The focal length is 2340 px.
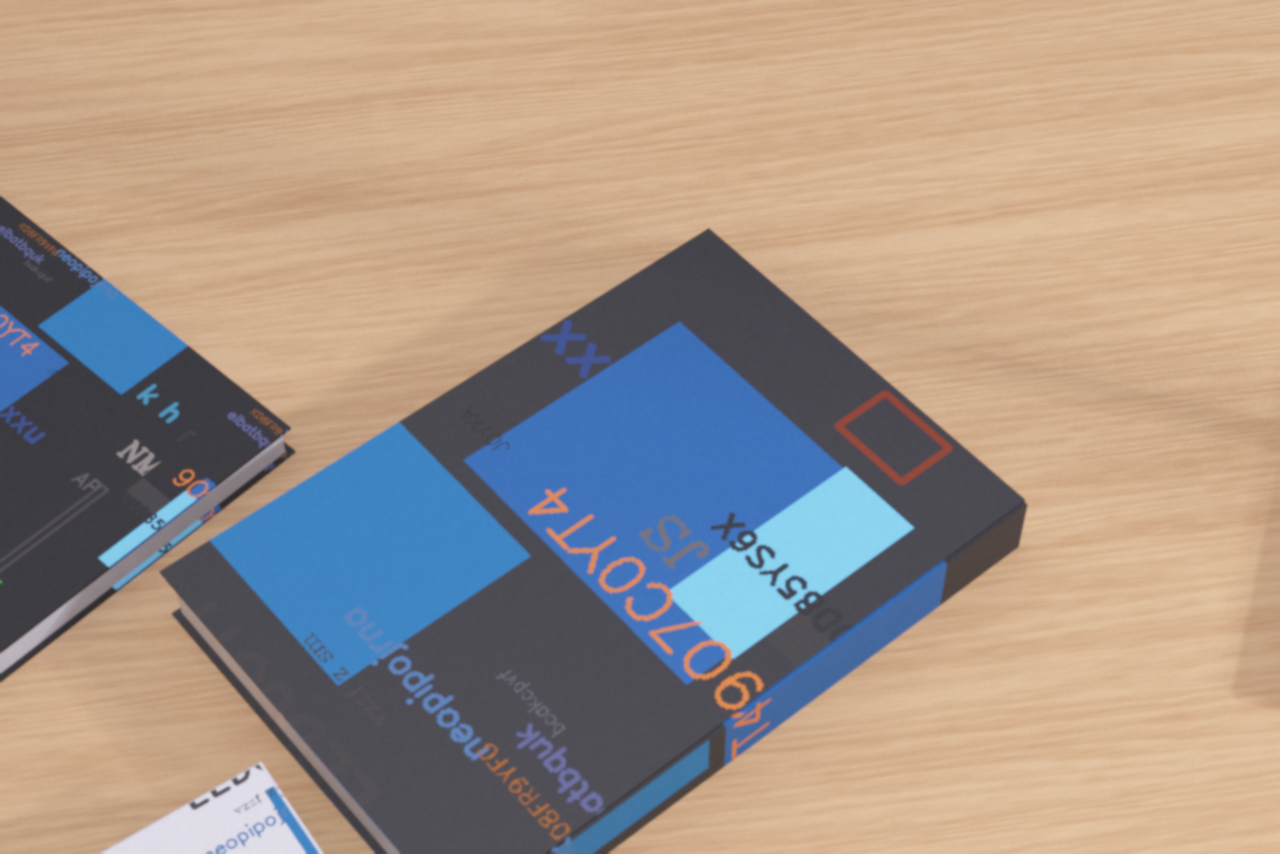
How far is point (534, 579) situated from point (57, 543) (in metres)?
0.118

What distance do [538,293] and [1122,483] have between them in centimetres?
16.2

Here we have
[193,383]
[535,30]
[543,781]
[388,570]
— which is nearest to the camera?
[543,781]

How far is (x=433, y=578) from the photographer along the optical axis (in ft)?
1.810

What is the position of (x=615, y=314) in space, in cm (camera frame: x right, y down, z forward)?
(-0.6, -2.9, 60.2)

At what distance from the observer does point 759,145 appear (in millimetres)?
666

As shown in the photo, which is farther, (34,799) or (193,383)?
(193,383)

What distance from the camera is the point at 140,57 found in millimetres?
690

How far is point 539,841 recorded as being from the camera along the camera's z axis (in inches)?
20.03

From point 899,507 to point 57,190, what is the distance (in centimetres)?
25.8

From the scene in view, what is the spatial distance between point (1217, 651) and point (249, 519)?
0.234m

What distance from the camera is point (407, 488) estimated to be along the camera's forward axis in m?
0.568

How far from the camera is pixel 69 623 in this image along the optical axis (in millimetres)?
566

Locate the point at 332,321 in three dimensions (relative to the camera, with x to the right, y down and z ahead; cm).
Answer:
(-8.2, -2.8, 62.6)

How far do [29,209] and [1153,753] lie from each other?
1.107ft

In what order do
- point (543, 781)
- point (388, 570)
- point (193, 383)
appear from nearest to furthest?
point (543, 781) < point (388, 570) < point (193, 383)

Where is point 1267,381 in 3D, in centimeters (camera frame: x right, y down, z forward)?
(16.4, -1.2, 61.1)

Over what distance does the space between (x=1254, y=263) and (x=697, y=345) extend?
16.0 centimetres

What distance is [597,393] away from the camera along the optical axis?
23.07 inches

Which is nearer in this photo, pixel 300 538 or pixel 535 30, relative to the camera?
pixel 300 538

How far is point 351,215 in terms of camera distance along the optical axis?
650 mm

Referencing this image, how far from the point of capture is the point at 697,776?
534mm
